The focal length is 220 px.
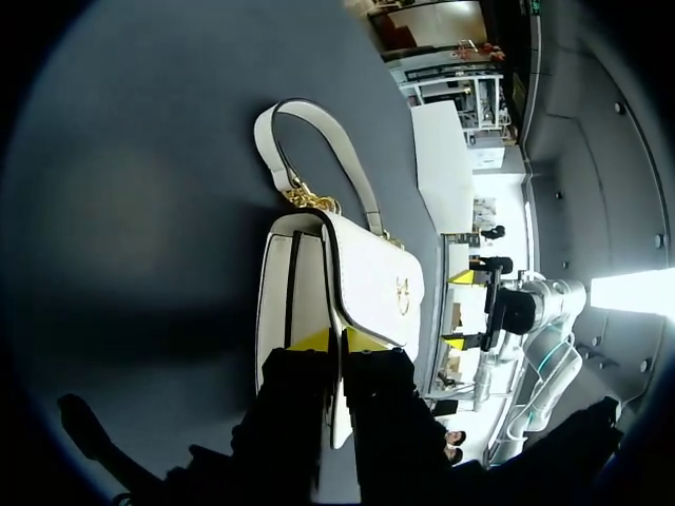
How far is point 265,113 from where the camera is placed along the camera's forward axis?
123mm

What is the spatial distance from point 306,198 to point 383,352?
0.363 ft

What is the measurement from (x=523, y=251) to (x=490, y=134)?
8.155ft

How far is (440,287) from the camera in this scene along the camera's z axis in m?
0.928

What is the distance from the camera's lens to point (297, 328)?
12.2 cm

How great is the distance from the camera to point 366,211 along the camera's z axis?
25.2cm

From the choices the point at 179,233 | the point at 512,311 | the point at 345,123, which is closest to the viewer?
the point at 179,233

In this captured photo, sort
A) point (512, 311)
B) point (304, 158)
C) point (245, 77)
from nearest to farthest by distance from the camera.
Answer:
1. point (245, 77)
2. point (304, 158)
3. point (512, 311)

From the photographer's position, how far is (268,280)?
5.13 inches

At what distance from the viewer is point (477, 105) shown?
227.1cm

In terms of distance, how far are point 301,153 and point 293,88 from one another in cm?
6.6

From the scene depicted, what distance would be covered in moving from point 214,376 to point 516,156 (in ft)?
17.863

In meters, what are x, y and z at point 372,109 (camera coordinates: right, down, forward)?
(0.058, -0.233, 0.309)

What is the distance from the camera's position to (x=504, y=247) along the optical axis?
377.4 cm

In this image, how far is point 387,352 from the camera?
8.5 centimetres

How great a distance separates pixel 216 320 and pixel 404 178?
42.8 centimetres

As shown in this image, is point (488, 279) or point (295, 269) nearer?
point (295, 269)

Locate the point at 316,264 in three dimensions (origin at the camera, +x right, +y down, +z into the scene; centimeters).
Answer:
(-1.2, 0.7, 12.8)

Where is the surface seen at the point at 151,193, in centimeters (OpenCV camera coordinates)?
(-8.8, -2.7, 7.6)

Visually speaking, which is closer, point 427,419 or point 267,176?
point 427,419

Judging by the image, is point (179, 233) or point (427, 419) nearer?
point (427, 419)

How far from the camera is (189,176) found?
0.093 m

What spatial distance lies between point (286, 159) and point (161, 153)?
78 mm
